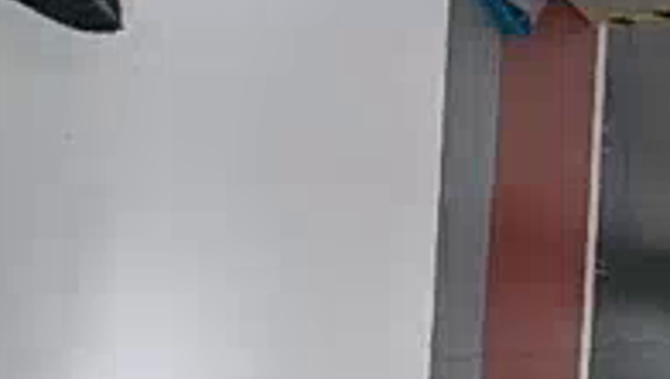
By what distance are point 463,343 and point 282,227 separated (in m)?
1.869

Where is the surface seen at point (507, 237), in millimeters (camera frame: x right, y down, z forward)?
(564, 156, 2371)

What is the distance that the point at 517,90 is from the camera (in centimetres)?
245.3

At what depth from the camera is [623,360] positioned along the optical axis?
3.258 m

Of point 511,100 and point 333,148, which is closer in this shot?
point 333,148

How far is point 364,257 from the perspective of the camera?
16.11 inches

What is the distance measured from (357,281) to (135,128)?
0.157 m

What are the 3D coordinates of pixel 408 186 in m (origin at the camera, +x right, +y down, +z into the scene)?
(0.045, -0.002, 0.444)

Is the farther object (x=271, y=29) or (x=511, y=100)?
(x=511, y=100)

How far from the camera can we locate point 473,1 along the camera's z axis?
2.215 m

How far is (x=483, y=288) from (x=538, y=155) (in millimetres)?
592

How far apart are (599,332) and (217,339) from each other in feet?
9.811

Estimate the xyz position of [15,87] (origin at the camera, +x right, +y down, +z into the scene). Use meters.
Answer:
(-0.107, -0.035, 0.264)

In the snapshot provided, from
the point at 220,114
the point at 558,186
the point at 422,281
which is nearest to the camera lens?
the point at 220,114

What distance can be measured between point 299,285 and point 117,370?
0.104 meters

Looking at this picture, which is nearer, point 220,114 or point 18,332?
point 18,332

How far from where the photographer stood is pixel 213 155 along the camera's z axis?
12.97 inches

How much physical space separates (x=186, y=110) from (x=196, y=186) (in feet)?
0.104

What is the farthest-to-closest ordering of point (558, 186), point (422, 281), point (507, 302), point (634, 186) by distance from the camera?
point (634, 186)
point (558, 186)
point (507, 302)
point (422, 281)

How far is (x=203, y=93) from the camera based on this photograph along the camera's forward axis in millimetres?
326

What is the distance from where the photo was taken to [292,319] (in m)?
0.366

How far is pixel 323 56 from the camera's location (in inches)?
15.21

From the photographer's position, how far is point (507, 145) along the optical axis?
7.820ft
